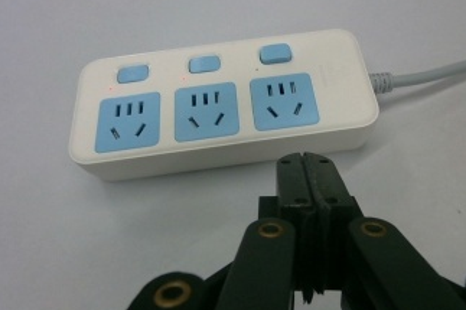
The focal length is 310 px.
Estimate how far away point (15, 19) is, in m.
0.24
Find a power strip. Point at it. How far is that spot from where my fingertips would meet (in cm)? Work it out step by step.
Where the fingertips would meet: at (305, 175), depth ≈ 11.2 cm
Power strip: at (248, 101), depth ≈ 17.0 cm
Ahead = object depth − fingertip depth = 17.0 − 11.2 = 5.8 cm
Right of the fingertips ≈ -2.5 cm
Down from the fingertips ≈ -3.7 cm
Straight-line distance = √(ahead² + right² + down²) = √(5.8² + (-2.5)² + (-3.7)²) = 7.3 cm
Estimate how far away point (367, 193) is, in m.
0.18
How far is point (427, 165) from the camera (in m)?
0.18
